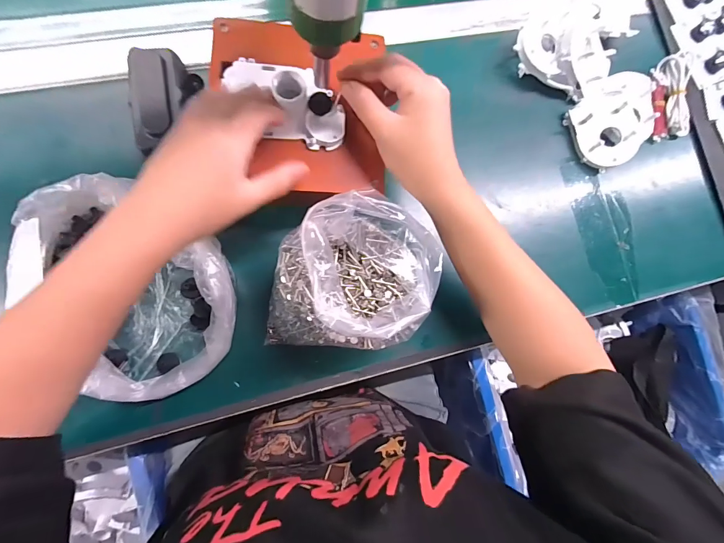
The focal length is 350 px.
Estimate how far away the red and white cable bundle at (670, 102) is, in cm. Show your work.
Edge pixels: (670, 54), (671, 136)
Actual size ≈ 10.0 cm
Size in the image = √((671 − 670)² + (136 − 54)²) = 82 px
Depth = focal length × actual size ÷ size in the image = 350 × 10.0 ÷ 82 = 42.7 cm
